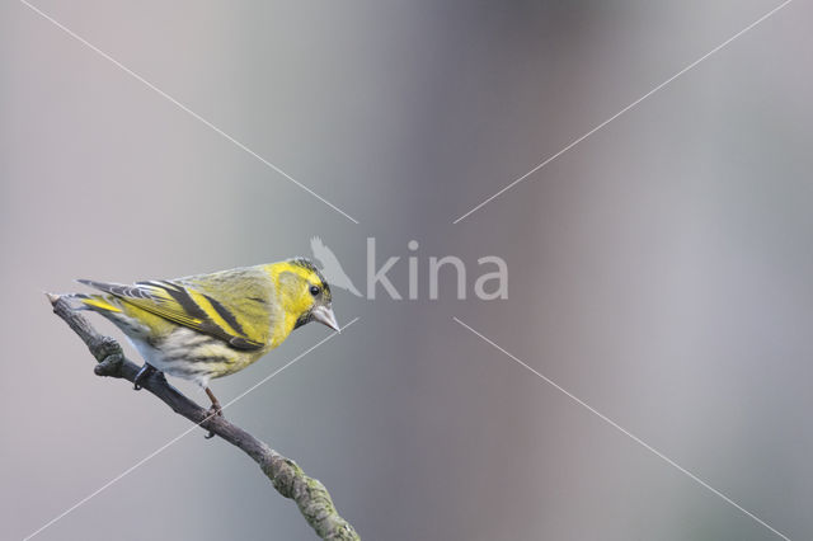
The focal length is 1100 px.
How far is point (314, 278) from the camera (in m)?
0.419
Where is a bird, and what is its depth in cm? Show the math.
Position in the image: (211, 316)
Edges: (71, 306), (330, 304)
Size in pixels = √((330 − 71)² + (306 − 304)²) = 259 px
Real size ≈ 9.8 cm
Depth = focal length × real size / size in pixels = 1100 × 9.8 / 259 = 41.6 cm
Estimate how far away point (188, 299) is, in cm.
40.8
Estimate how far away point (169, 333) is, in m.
0.399
